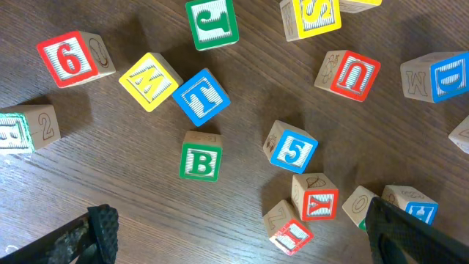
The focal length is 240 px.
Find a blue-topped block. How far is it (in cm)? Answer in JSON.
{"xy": [201, 97], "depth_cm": 16.9}
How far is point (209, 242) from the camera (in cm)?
24.4
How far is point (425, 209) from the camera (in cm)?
21.1
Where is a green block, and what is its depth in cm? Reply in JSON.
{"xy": [210, 13], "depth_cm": 15.3}
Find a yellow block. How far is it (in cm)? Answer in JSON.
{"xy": [147, 81], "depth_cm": 16.3}
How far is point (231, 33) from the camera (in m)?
0.157
